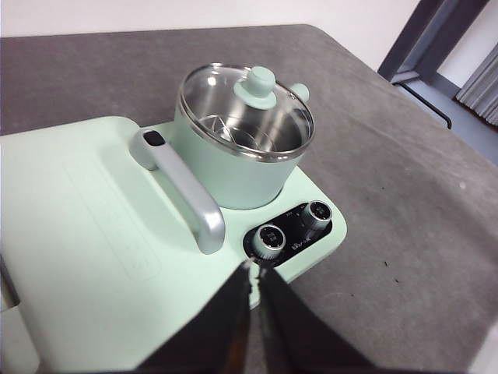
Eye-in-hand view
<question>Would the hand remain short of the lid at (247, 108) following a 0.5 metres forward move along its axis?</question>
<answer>no</answer>
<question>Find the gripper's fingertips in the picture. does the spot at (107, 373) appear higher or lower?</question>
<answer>lower</answer>
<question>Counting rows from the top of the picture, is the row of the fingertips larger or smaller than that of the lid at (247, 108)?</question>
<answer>larger</answer>
